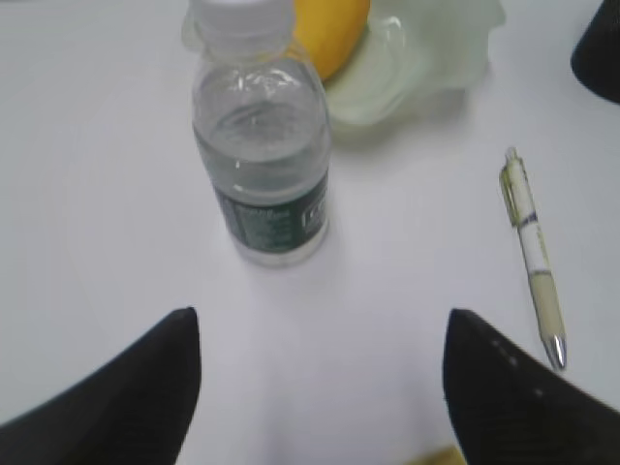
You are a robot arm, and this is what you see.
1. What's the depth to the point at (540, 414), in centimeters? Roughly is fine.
Roughly 7 centimeters.
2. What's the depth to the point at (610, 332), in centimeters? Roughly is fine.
Roughly 26 centimeters.
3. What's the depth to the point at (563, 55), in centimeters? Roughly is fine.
Roughly 37 centimeters.
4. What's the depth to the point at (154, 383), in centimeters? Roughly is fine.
Roughly 9 centimeters.
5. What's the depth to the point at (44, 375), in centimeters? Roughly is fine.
Roughly 25 centimeters.
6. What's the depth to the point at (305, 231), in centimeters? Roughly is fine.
Roughly 25 centimeters.
